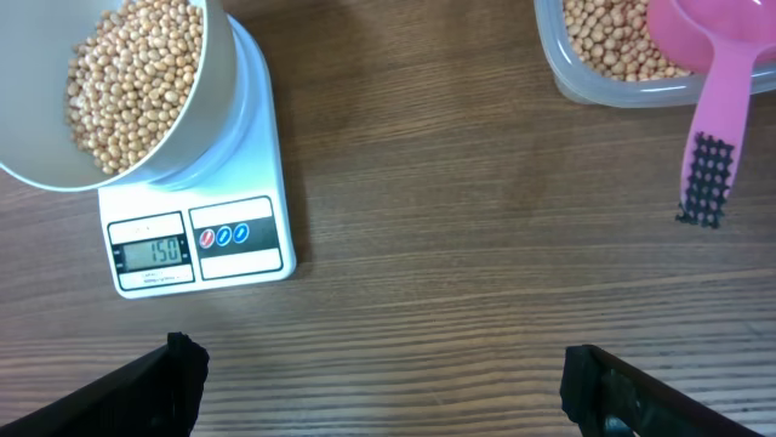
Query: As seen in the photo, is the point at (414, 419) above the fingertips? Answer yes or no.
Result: No.
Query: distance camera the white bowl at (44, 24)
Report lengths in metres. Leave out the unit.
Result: 0.262
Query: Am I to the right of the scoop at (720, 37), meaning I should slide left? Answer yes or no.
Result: No.
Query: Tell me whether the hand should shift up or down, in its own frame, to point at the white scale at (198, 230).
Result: down
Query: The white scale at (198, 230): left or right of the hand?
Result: left
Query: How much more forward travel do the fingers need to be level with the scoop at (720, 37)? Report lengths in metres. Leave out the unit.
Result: 0.135
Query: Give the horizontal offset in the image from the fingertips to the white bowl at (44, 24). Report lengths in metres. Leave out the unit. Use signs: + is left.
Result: +0.230
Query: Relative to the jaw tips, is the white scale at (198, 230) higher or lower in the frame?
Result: Higher.
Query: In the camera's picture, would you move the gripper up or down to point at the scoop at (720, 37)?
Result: up
